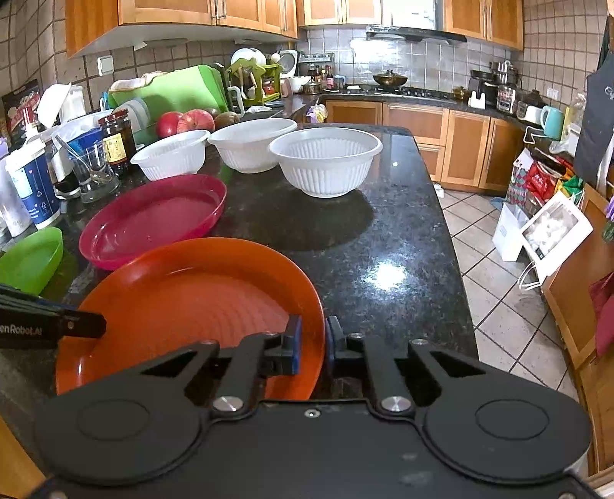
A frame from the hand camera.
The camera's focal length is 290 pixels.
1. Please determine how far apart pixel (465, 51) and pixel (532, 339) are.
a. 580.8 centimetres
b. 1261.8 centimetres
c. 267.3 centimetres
c
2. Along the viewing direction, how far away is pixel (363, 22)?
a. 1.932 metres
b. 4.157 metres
a
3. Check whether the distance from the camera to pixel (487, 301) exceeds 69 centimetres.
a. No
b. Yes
b
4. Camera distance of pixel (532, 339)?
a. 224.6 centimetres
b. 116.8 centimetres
b
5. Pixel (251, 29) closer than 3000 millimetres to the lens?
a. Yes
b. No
a
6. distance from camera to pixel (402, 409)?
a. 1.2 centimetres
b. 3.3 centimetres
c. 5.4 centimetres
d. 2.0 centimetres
c
